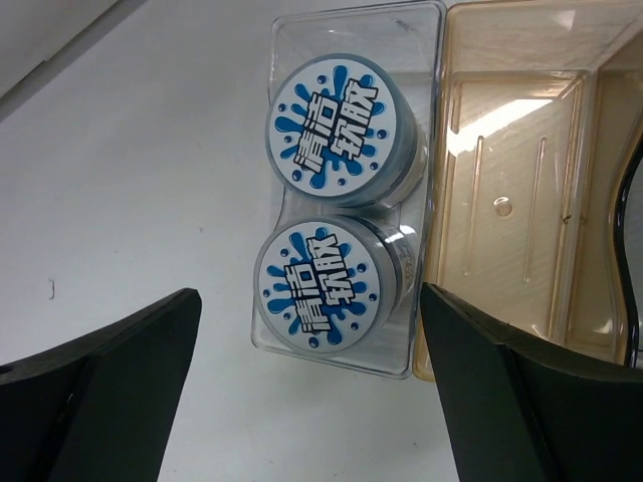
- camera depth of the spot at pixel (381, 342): 24.0 cm
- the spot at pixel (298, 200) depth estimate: 25.3 cm
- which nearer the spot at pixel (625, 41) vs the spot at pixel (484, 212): The spot at pixel (625, 41)
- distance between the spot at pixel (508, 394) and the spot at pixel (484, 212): 15.9 cm
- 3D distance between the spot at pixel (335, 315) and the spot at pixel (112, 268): 20.8 cm
